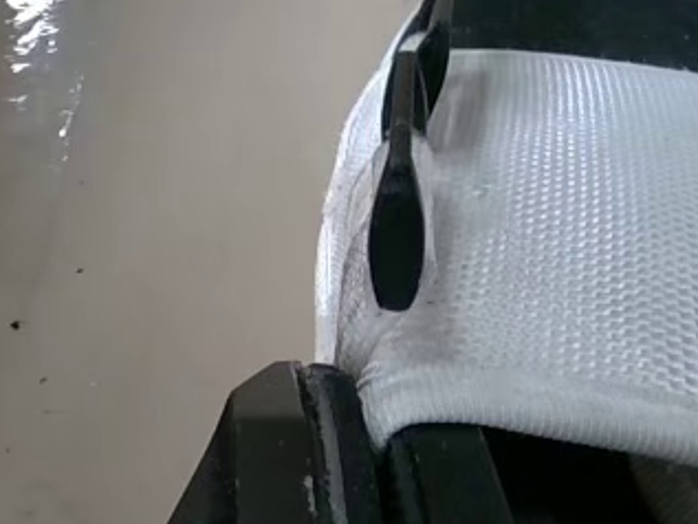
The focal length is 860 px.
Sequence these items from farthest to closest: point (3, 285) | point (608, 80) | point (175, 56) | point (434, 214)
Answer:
point (175, 56) > point (3, 285) > point (608, 80) > point (434, 214)

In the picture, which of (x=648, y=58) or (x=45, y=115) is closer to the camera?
(x=648, y=58)

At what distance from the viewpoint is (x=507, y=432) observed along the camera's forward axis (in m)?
0.070

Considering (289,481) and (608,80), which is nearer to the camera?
(289,481)

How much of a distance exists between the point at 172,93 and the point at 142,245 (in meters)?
0.042

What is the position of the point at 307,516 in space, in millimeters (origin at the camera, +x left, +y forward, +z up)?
(3, 62, -19)

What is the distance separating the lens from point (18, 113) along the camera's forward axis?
17.6 centimetres

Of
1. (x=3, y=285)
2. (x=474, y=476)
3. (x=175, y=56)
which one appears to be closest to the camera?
(x=474, y=476)

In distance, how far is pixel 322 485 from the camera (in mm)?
65

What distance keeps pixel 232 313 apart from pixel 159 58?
0.227ft

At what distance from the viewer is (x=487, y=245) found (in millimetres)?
86

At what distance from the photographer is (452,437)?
0.068 meters

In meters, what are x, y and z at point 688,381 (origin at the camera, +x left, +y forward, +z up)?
(-0.028, 0.074, -0.010)

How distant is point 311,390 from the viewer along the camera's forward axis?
75mm

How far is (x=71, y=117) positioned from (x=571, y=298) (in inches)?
5.06

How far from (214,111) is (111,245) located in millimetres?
41

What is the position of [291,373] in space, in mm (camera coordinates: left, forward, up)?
(5, 78, -10)

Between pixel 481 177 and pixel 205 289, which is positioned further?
pixel 205 289

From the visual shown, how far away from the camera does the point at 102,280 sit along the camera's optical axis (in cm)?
15.4

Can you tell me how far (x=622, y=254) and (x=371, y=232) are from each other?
0.024 m

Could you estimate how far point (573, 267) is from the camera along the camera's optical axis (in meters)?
0.083

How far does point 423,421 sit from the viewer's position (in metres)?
0.069

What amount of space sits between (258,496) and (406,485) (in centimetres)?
1.1
